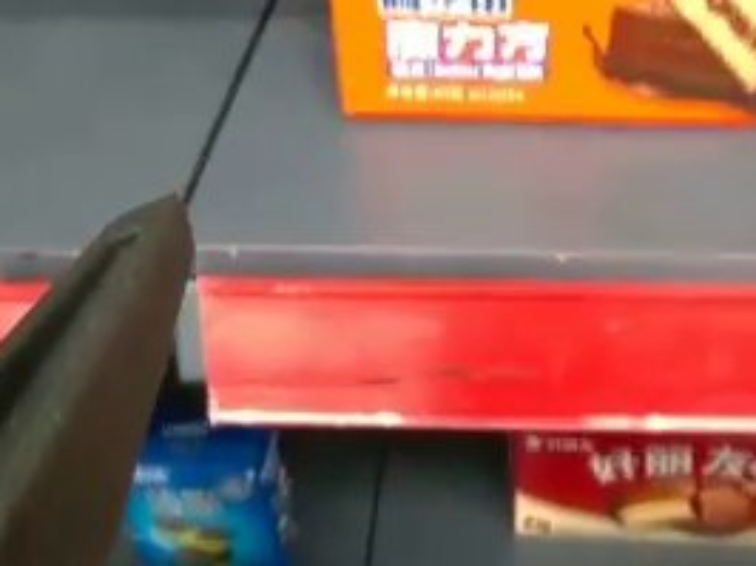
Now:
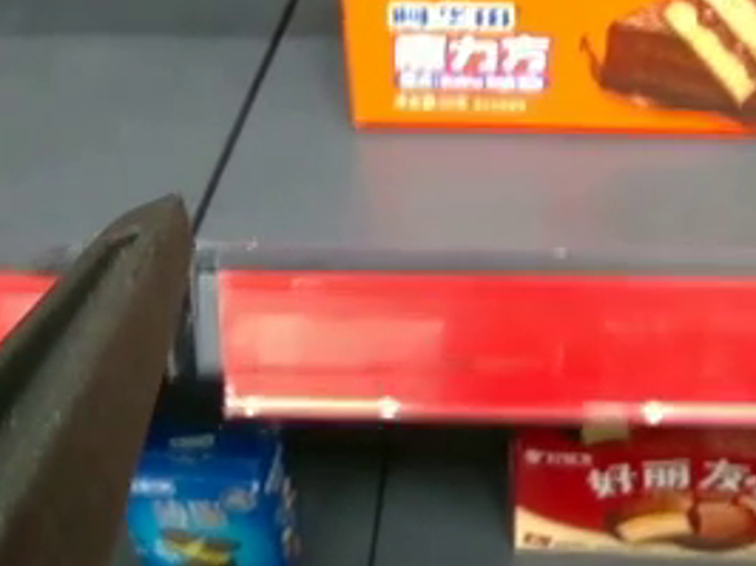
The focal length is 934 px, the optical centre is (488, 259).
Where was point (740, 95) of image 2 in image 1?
[750, 84]
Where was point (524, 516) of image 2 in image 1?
[524, 501]
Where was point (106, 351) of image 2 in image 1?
on the gripper
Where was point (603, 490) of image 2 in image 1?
[605, 476]
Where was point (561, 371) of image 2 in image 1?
[560, 380]
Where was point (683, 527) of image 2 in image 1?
[685, 513]
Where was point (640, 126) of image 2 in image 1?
[645, 116]
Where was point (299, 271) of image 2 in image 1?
[284, 277]
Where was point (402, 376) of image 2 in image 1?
[396, 385]
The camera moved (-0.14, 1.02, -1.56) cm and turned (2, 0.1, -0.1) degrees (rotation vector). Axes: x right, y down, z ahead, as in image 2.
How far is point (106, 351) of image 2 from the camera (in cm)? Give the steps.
In image 1: it moves with the camera, so can't triangulate
Depth by eye ~ 9.5 cm
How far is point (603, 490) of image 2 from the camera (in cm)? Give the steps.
In image 1: (605, 476)
Lens distortion: small
Corrected for the turn = (605, 476) rotated by (-2, -0.1, 0.1) degrees = (604, 511)
Parallax in y = 511 - 490 = 21 px
Pixels from centre = 511 - 259 = 252 px
Depth = (focal length * move down - pixels from centre * move ahead) / parallax = (934 * 1.02 - 252 * (-1.56)) / 21 = (952.68 - (-393.12)) / 21 = 1345.8 / 21 = 64.1 cm
